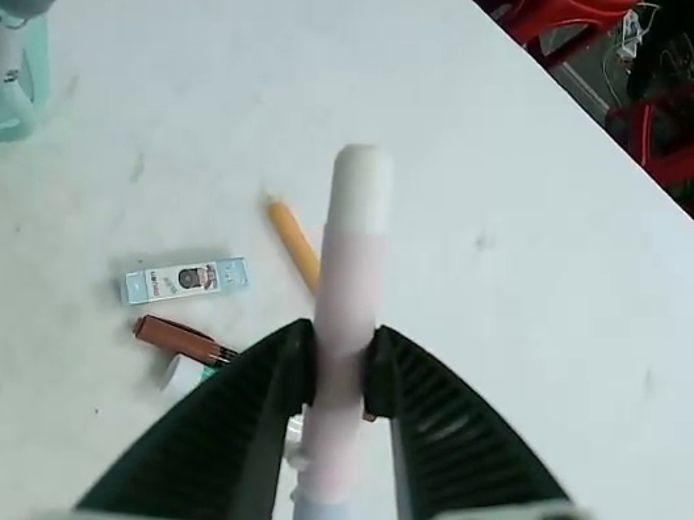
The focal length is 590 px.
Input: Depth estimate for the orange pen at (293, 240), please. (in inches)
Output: Approx. 13.3 inches.
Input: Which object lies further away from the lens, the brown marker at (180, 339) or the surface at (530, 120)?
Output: The surface at (530, 120).
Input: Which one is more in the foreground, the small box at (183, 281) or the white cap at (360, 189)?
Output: The white cap.
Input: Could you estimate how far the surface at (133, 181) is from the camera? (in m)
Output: Approx. 0.307 metres.
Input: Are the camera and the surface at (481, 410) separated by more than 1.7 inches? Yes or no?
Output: Yes.
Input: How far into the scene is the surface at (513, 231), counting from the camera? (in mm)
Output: Approx. 438 millimetres.
